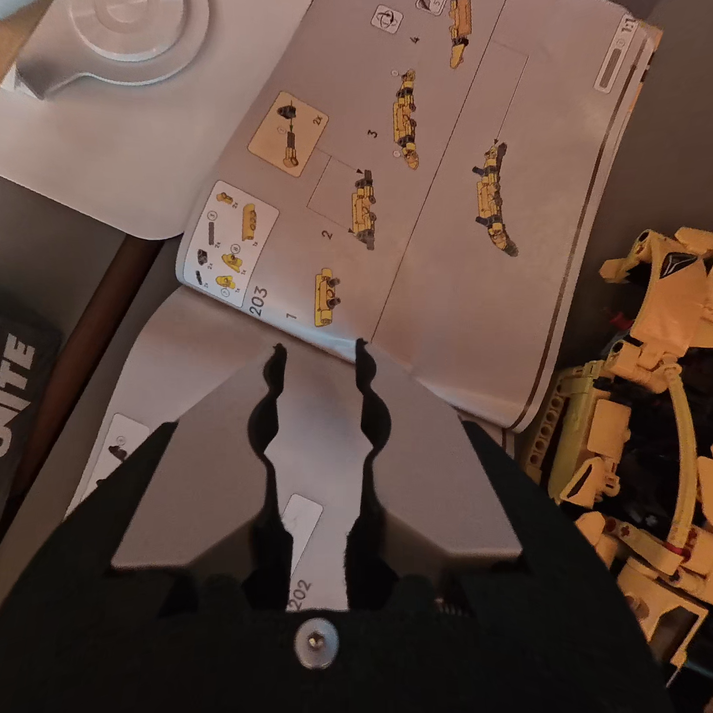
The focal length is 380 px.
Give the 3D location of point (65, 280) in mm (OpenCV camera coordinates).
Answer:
(-158, -40, 192)

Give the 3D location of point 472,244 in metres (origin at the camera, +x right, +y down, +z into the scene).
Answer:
(0.061, -0.058, 0.213)

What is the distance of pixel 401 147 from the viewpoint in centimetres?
21.9

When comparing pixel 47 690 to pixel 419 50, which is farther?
pixel 419 50

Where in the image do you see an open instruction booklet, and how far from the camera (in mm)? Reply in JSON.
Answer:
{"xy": [435, 175], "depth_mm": 219}

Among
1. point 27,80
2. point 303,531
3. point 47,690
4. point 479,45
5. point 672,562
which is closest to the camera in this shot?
point 47,690

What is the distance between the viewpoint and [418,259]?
8.08 inches

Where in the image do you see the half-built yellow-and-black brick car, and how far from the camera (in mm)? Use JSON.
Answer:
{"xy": [663, 457], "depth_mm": 170}

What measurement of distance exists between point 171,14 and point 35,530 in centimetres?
28.4

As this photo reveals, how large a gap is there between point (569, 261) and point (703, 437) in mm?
102

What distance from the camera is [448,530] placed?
6.8cm

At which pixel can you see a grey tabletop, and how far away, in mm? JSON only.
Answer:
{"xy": [702, 127], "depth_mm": 249}

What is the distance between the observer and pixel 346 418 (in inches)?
7.07

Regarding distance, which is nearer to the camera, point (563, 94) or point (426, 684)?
point (426, 684)

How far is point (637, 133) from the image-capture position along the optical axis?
24.4 centimetres

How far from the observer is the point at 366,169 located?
0.211 metres

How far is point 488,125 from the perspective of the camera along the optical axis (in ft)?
0.758

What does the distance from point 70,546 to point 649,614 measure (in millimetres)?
186

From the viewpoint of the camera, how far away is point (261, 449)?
0.297ft
